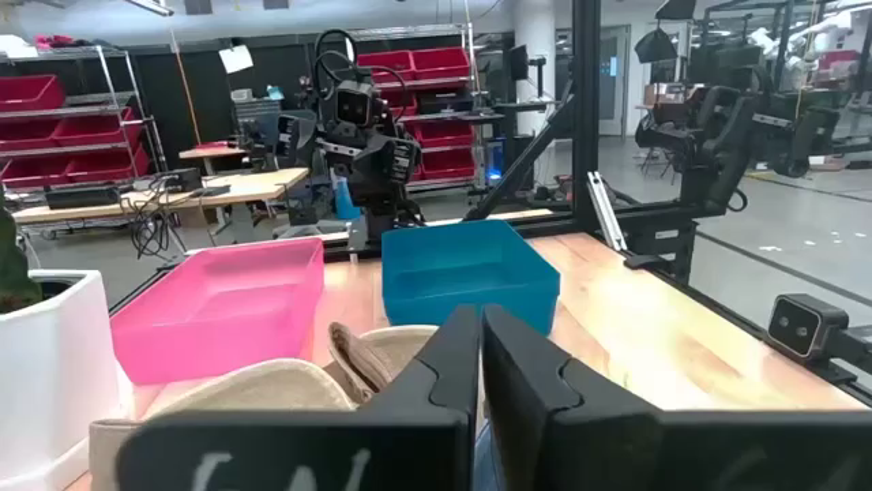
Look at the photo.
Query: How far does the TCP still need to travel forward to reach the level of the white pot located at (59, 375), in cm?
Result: 17.0
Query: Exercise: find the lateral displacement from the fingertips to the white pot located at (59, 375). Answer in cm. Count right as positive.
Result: -28.8
